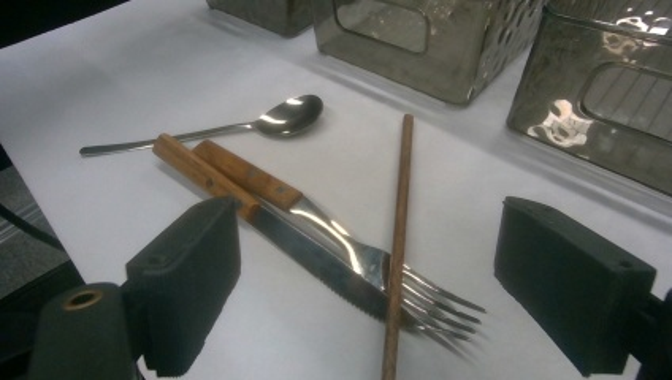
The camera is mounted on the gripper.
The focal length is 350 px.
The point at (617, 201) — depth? about 186 millimeters
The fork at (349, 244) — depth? about 179 millimeters
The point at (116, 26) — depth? about 397 millimeters
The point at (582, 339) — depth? about 72 millimeters
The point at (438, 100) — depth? about 255 millimeters
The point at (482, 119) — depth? about 238 millimeters
